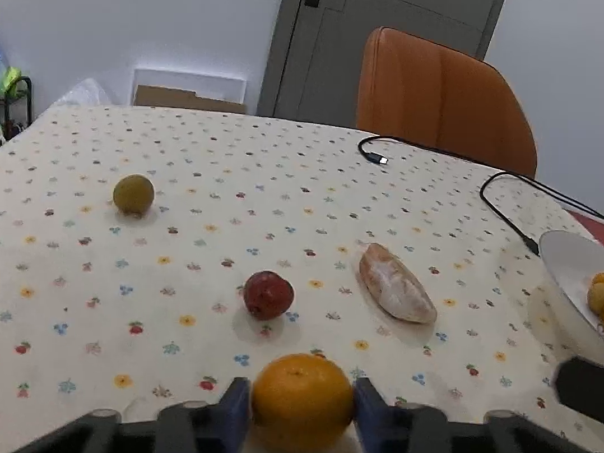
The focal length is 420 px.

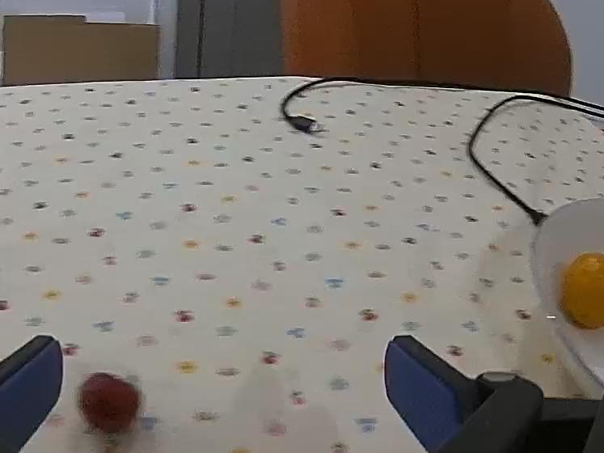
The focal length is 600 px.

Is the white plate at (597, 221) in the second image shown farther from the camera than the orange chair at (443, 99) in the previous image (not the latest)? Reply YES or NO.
NO

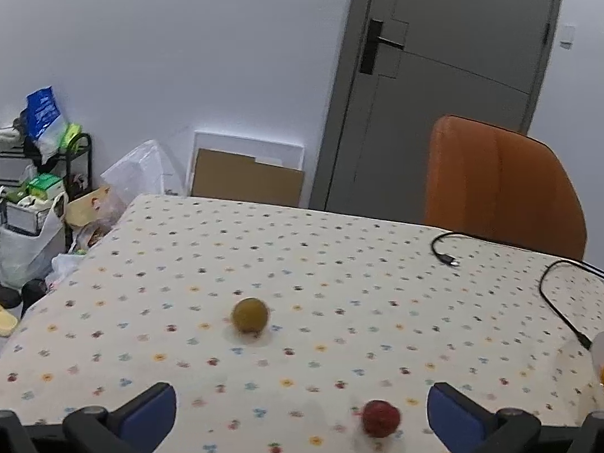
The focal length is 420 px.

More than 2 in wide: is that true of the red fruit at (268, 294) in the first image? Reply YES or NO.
NO

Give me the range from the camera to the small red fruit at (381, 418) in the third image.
roughly 9.5 in

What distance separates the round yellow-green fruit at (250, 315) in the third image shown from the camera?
roughly 12.2 in

